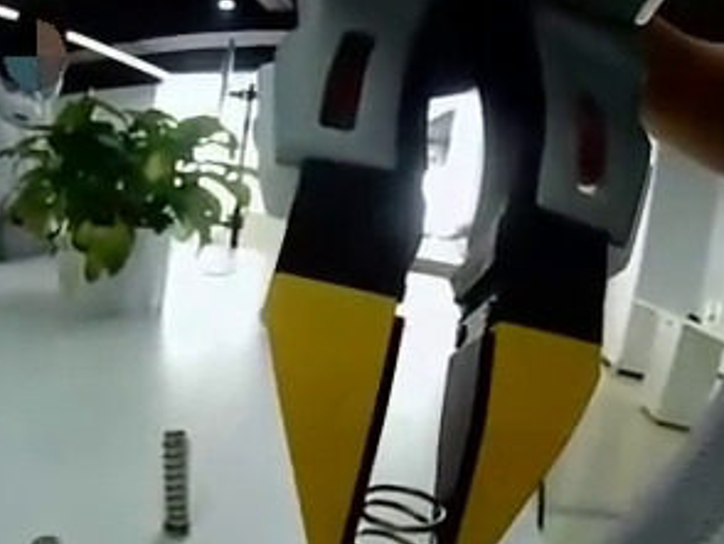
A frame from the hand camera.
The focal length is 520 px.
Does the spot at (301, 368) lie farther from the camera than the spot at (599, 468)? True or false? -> False.
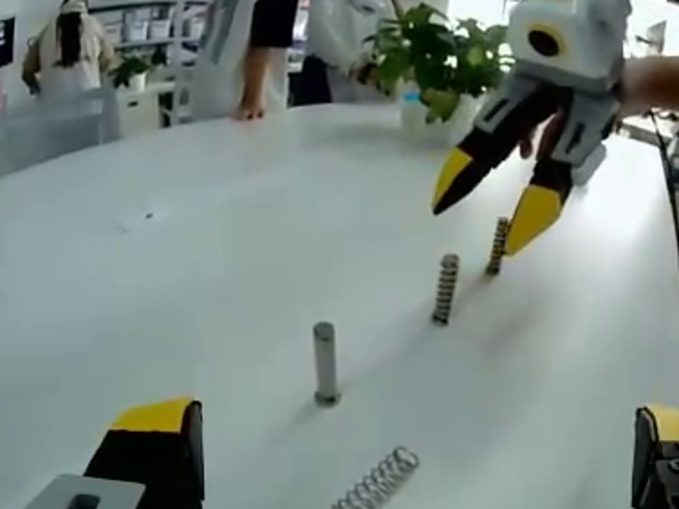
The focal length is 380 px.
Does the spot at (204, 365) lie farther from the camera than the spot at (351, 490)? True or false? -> True.
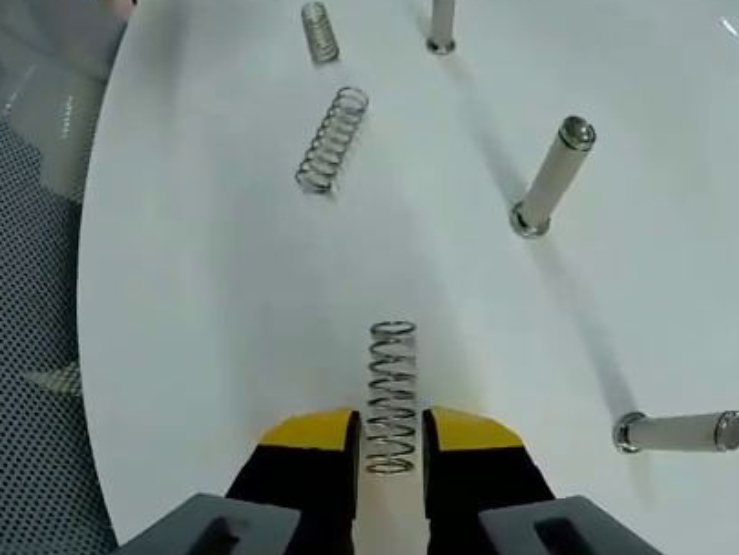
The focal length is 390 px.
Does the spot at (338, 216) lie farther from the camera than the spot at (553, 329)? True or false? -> True.
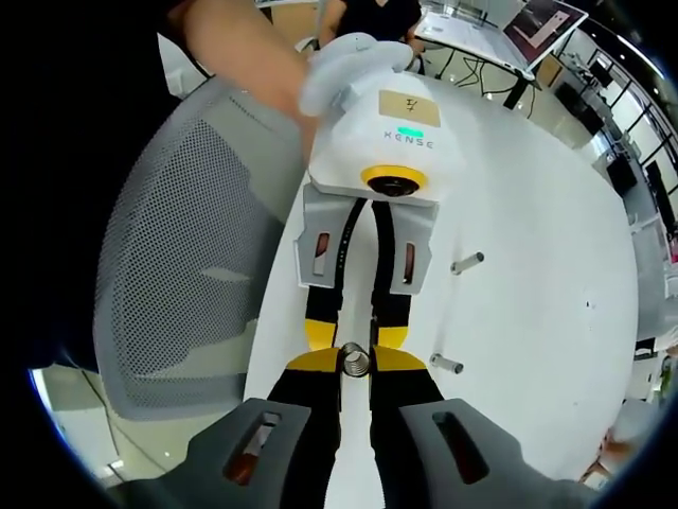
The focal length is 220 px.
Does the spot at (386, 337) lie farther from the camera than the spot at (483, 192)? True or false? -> False.
